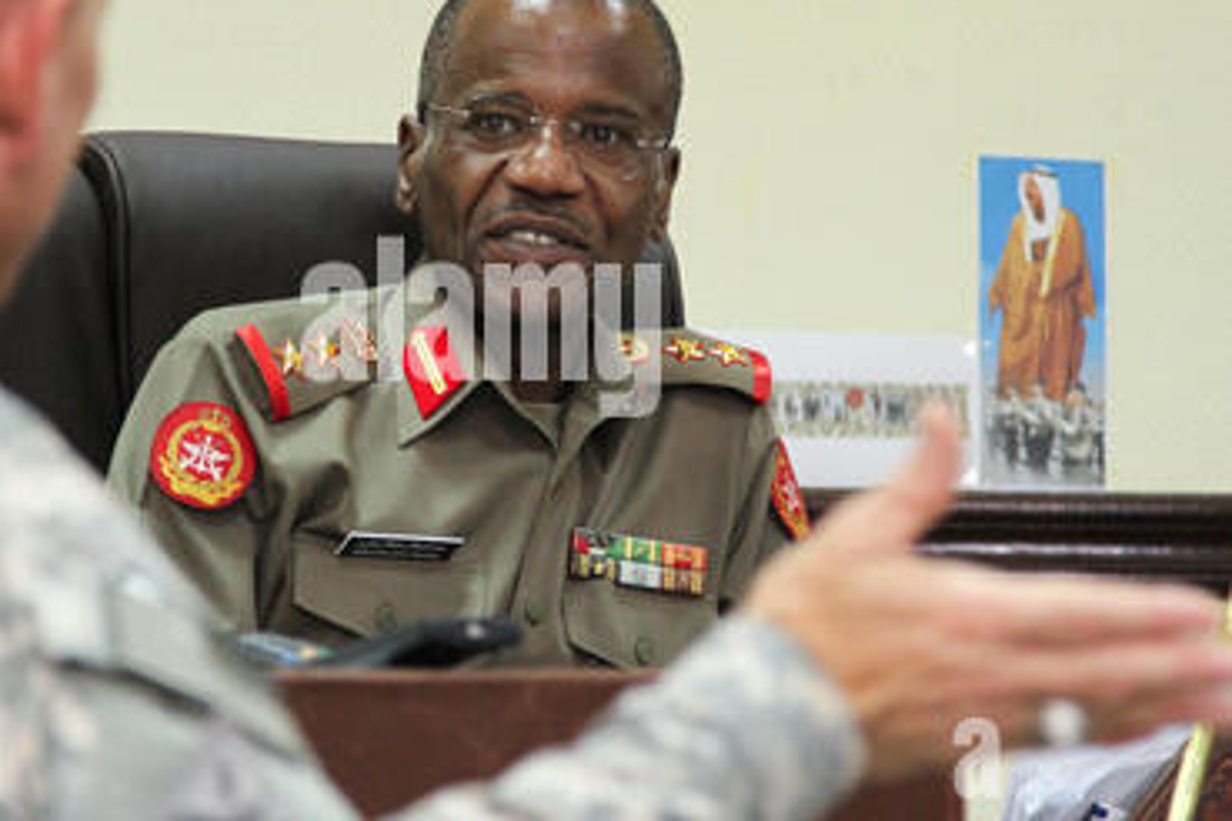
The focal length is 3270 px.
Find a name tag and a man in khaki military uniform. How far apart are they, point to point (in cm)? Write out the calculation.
Name tag: at (398, 545), depth: about 195.8 cm
Man in khaki military uniform: at (459, 432), depth: about 202.9 cm
Difference across the image: about 7.6 cm
Depth difference = 202.9 - 195.8 = 7.1 cm
Straight-line distance = sqrt(difference across the image^2 + depth difference^2) = sqrt(7.6^2 + 7.1^2) = 10.4 cm
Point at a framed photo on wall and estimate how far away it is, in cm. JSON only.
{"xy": [1043, 322], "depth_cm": 262.3}
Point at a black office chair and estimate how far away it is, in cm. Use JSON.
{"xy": [181, 261], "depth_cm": 207.9}
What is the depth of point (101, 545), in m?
1.170
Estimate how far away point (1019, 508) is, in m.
2.461
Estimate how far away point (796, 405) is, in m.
2.548
